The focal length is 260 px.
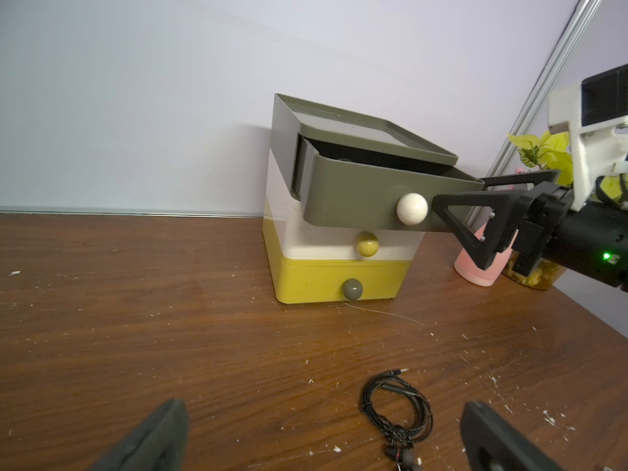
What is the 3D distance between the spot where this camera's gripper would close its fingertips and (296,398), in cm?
19.8

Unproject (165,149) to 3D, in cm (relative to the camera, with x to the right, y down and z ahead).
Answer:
(-24.8, -13.2, 47.5)

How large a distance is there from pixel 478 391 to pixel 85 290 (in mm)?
495

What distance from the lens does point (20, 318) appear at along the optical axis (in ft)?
0.95

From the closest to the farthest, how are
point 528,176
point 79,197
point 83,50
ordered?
1. point 528,176
2. point 83,50
3. point 79,197

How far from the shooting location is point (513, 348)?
38.1cm

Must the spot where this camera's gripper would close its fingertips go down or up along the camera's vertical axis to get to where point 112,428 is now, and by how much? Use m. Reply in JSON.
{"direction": "down", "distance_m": 0.091}

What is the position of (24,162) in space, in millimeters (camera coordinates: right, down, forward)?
(-422, -98, 426)

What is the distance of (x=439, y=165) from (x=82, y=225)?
0.53 m

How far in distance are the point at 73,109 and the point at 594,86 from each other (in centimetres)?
59.3

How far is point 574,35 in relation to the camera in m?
0.59

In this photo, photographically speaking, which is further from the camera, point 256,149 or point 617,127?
point 256,149

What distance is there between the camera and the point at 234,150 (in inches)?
20.03

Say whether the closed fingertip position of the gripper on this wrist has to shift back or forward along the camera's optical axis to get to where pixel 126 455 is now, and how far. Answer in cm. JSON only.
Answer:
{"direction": "back", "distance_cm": 2.3}

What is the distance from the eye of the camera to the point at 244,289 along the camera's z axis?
1.248ft

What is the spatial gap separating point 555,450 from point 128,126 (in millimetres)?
696

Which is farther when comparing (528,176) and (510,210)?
(528,176)

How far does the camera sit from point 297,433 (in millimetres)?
235

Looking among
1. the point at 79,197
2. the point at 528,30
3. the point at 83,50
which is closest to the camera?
the point at 83,50

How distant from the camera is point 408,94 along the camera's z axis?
1.841 feet

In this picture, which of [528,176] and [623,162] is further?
[528,176]

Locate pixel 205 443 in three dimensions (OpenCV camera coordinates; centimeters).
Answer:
(-9.1, 16.4, 21.7)

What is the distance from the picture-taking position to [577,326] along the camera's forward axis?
46.4 centimetres

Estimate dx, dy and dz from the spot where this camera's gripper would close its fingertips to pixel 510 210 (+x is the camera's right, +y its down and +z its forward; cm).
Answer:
(14.9, -7.5, 11.0)

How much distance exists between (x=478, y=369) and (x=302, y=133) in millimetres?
356

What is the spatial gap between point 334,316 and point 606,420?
0.38 meters

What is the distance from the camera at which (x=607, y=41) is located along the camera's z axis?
1.816 ft
